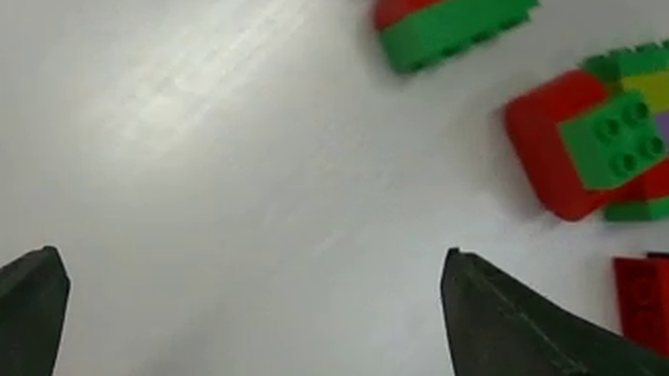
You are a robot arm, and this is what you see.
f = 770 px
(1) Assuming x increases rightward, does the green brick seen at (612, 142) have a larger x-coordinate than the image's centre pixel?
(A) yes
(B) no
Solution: A
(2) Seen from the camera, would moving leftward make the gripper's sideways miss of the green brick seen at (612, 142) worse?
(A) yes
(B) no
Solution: A
